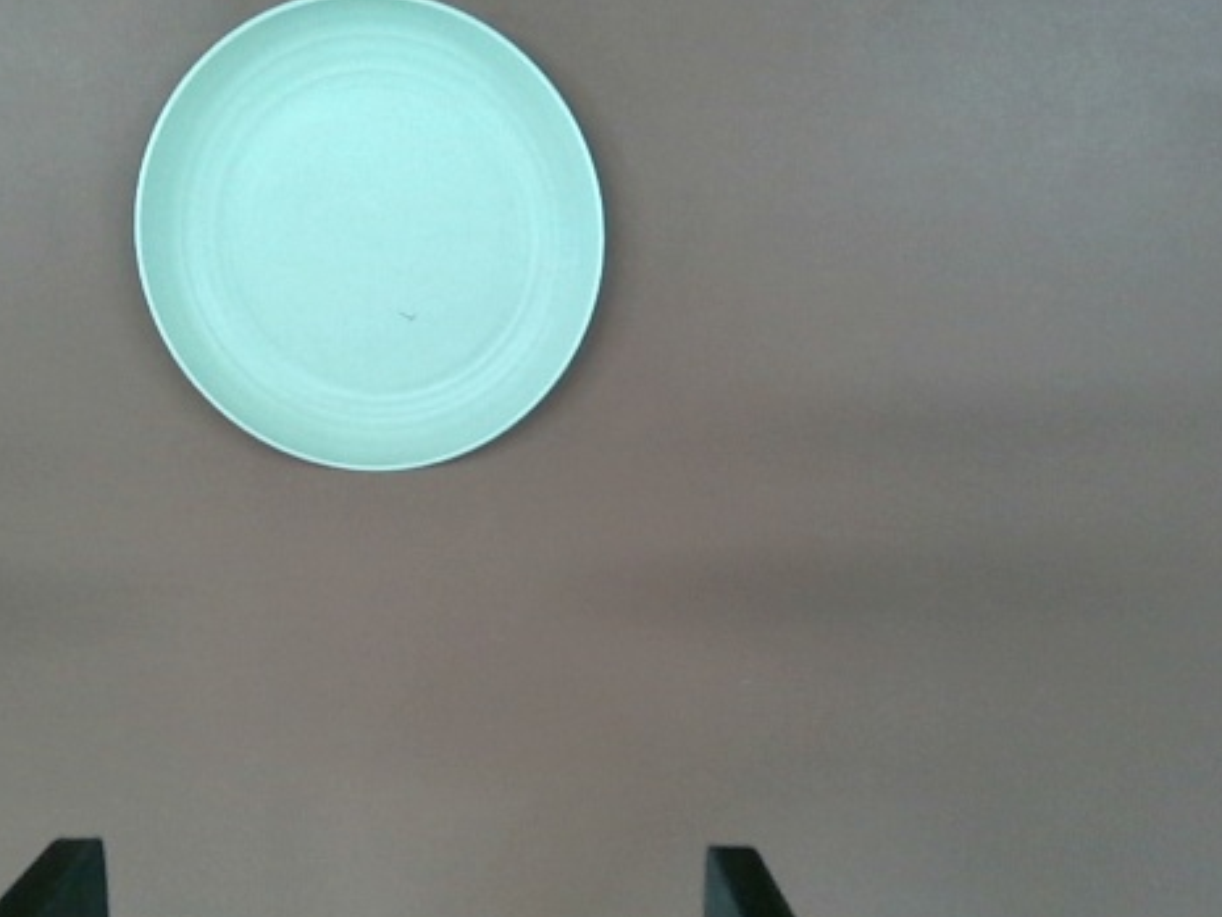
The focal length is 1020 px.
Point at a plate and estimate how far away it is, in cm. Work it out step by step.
Pixel: (374, 211)
Endpoints: (199, 60), (539, 400)
Span in pixels = sqrt((539 - 199)**2 + (400 - 60)**2) = 481 px
Actual span ~ 22.7 cm
Depth = focal length * actual span / span in pixels = 1020 * 22.7 / 481 = 48.1 cm
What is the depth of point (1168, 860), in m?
0.621
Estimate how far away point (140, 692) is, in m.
0.584
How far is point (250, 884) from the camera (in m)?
0.623
